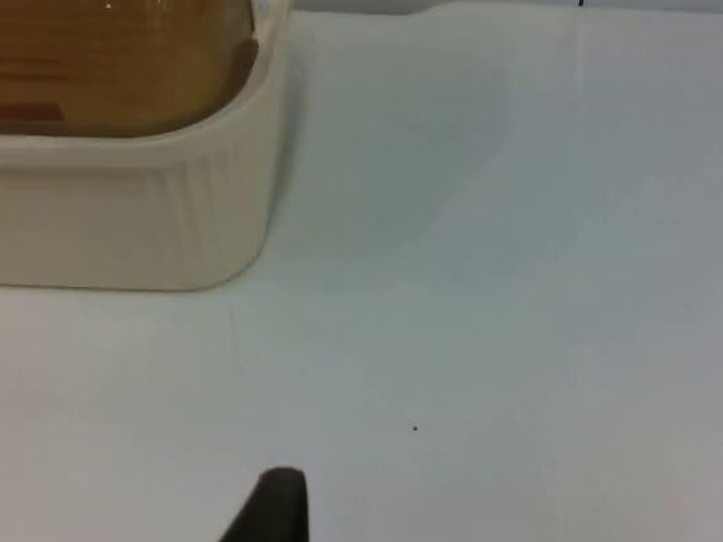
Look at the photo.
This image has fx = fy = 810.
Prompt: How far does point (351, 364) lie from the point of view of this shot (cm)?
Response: 47.6 centimetres

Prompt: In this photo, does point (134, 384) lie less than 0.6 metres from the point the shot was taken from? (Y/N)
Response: Y

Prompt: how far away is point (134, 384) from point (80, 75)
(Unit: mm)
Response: 177 millimetres

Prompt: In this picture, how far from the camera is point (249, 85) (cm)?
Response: 44.3 centimetres

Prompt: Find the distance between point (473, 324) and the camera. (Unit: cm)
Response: 49.6 centimetres

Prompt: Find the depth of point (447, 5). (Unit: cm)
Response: 75.9 centimetres

